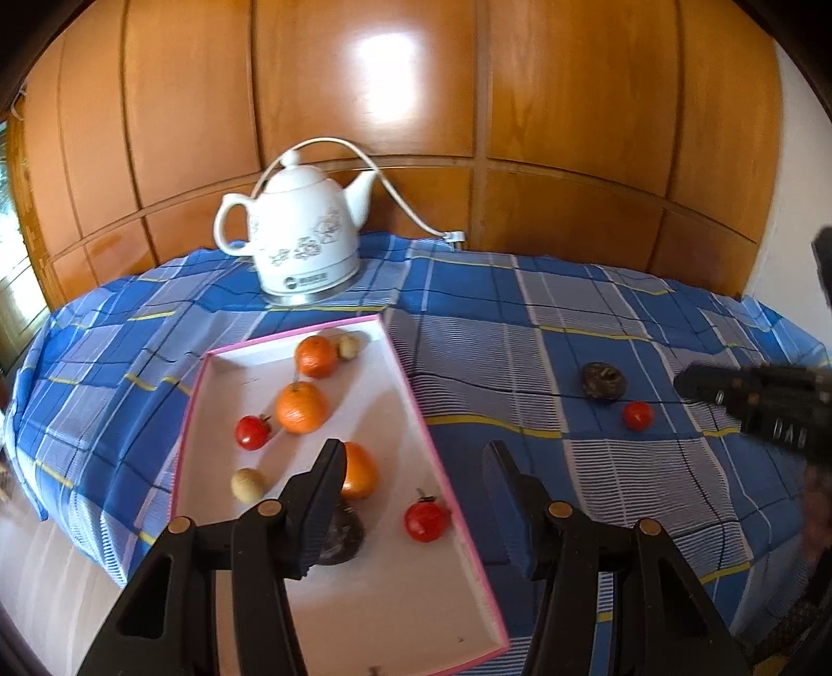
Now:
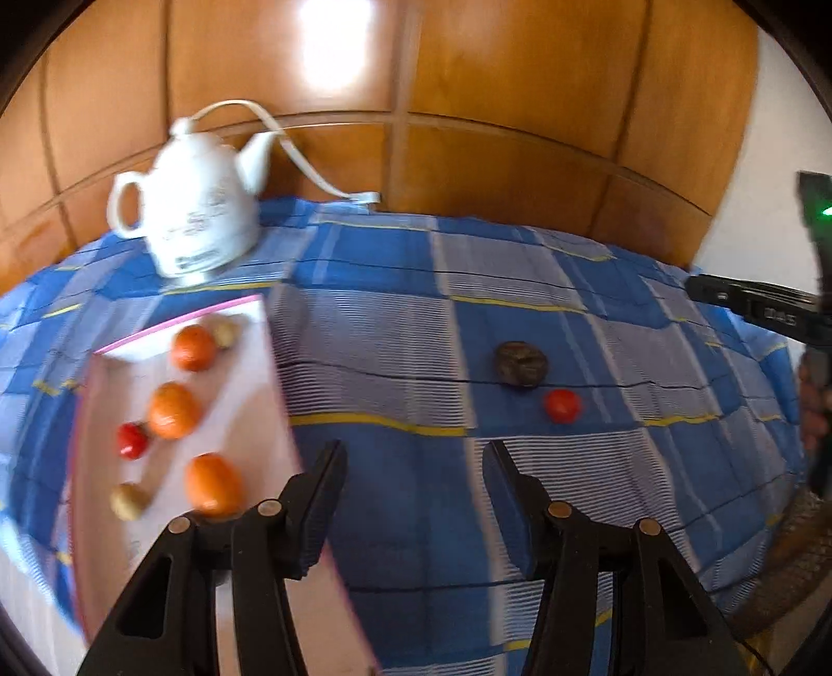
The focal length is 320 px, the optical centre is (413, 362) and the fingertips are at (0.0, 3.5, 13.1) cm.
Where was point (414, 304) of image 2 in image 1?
[508, 331]
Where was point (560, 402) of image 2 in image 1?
[635, 414]
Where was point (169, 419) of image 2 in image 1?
[297, 414]
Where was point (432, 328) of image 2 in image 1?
[526, 352]
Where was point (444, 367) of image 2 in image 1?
[539, 383]
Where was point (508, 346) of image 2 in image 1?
[593, 366]
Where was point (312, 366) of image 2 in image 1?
[429, 377]
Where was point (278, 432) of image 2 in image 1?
[405, 430]
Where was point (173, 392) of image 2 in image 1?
[303, 391]
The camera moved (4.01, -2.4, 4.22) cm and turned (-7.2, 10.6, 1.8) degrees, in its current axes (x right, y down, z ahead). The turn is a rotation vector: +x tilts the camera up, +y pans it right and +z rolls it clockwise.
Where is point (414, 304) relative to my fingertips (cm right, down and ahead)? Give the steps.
Same point in image 1: (508, 331)
Lens distortion: too large to triangulate
Estimated depth ≈ 31.0 cm
Right of the camera = (x - centre x) · depth / focal length = (414 - 413) · 31.0 / 320 = 0.1 cm
Down from the camera = (y - centre y) · depth / focal length = (304 - 362) · 31.0 / 320 = -5.6 cm
Offset = (right, down, depth) - fingertips = (0.1, -5.6, 31.0) - (0.0, 3.5, 13.1) = (0.1, -9.1, 17.9) cm
Between the fingers? no
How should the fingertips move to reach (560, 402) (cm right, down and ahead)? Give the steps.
Same point in image 1: (635, 414)
Lens distortion: too large to triangulate
Estimated depth ≈ 22.7 cm
Right of the camera ≈ 11.3 cm
Down from the camera ≈ 3.1 cm
Offset = (right, down, depth) - fingertips = (11.3, 3.1, 22.7) - (0.0, 3.5, 13.1) = (11.3, -0.4, 9.6) cm
Between the fingers? no
